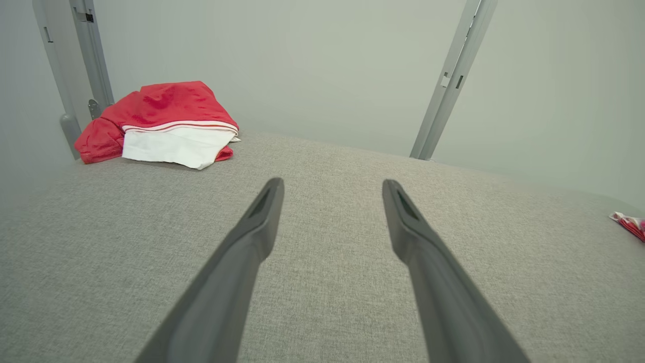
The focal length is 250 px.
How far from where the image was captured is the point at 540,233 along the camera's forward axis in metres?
0.315

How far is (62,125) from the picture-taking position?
626mm

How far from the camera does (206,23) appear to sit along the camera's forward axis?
0.634 m

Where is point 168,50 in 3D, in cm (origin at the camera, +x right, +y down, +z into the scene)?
(-42.5, -34.4, 67.2)

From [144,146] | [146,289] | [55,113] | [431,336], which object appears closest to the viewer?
[431,336]

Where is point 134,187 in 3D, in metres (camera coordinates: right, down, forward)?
(-0.214, 0.016, 0.279)

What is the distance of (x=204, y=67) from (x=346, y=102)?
1.362ft

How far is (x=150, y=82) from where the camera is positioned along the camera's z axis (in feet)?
2.363

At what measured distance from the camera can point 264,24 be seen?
628 millimetres

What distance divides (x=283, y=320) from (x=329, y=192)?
0.544 feet

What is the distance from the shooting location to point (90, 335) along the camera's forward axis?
0.514 ft

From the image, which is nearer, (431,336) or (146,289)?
(431,336)

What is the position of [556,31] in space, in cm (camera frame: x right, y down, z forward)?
(59.6, -36.1, 58.5)

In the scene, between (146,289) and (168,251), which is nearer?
(146,289)

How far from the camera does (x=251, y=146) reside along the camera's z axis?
401mm

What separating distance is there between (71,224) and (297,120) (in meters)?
0.595

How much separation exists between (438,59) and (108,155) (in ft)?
2.400

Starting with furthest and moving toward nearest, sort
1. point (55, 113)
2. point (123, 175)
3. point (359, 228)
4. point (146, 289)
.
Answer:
point (55, 113) > point (123, 175) > point (359, 228) > point (146, 289)

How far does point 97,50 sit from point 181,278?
0.834 metres

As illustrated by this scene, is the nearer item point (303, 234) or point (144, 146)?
point (303, 234)

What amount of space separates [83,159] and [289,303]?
0.332m

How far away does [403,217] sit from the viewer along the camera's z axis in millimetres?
84

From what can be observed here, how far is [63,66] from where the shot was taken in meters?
0.611
